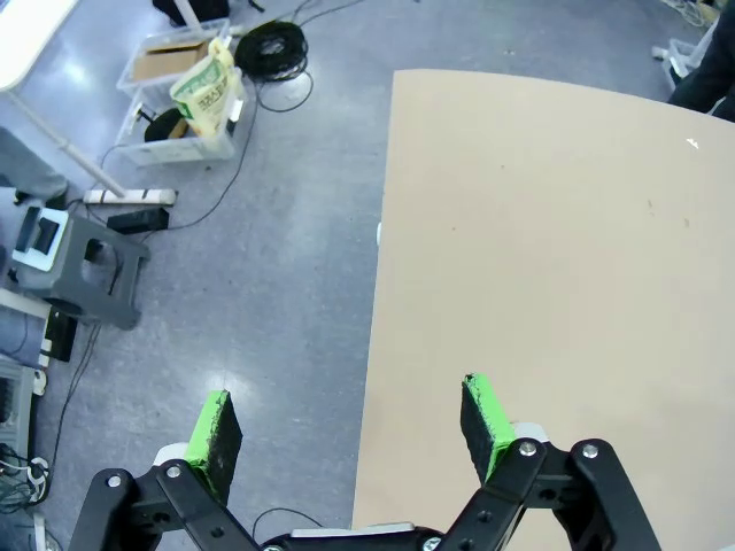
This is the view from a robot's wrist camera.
Along the viewing direction, how far away is pixel (513, 77)? Use a full sentence. -> From the look of it, pixel (513, 77) is 485 mm from the camera.
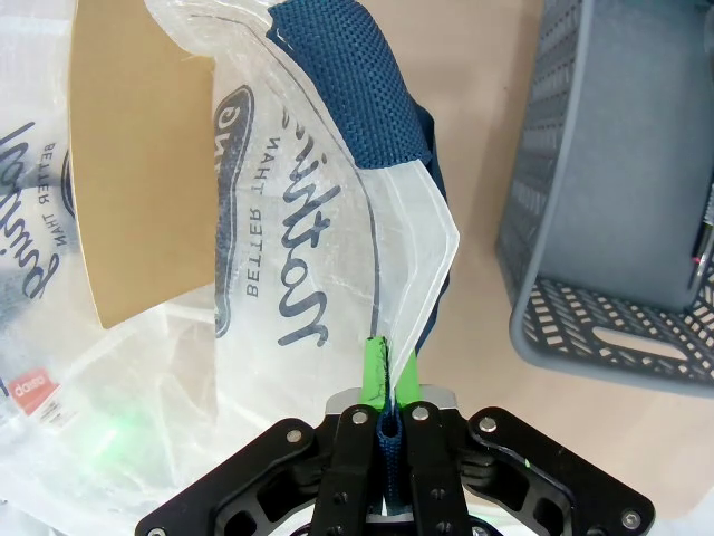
Along the viewing direction, how far away is pixel (367, 278)? Use a full sentence. -> From the look of it, pixel (367, 278) is 131 mm from the camera.
